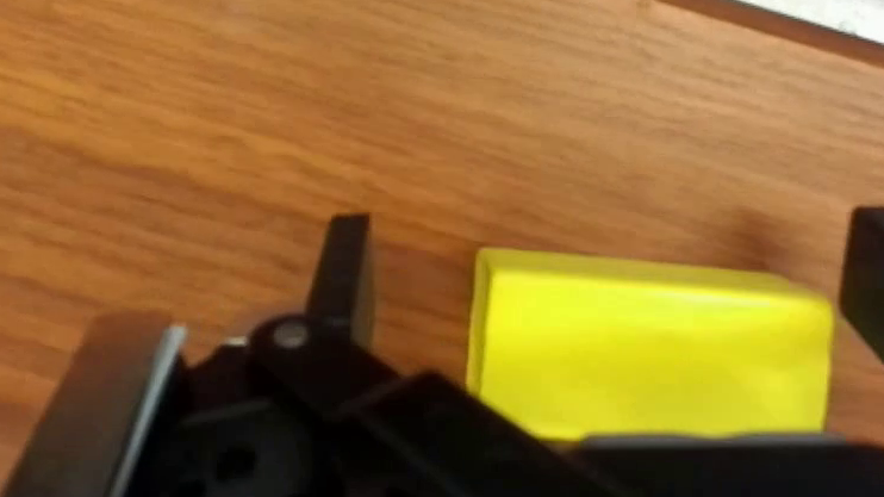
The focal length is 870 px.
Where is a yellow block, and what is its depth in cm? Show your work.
Position in the image: (626, 346)
Opposite edges: (471, 339), (828, 369)
Apparent size = √((828 - 471)² + (369 - 339)²) = 358 px
Actual size ≈ 6.6 cm
Distance from the camera = focal length · actual size / apparent size = 870 · 6.6 / 358 = 16.0 cm
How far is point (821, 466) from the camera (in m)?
0.09
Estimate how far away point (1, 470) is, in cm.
18.2
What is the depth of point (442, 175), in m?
0.18
